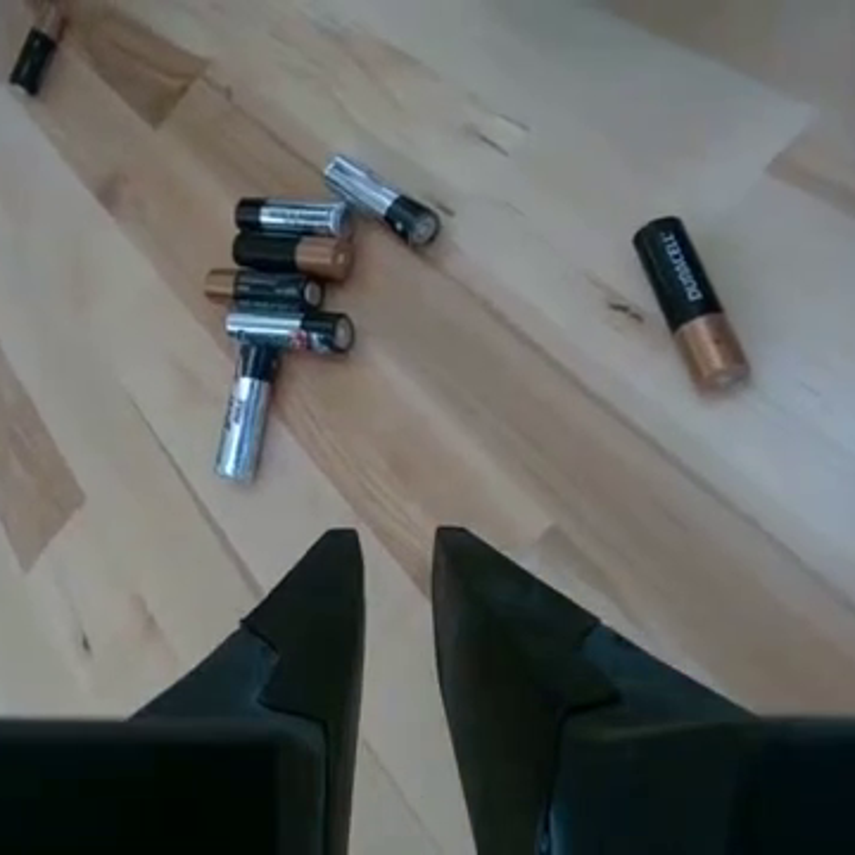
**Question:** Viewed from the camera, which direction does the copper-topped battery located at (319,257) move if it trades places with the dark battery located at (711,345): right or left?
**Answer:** Right

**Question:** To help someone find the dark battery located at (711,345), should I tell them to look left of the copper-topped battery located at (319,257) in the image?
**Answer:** No

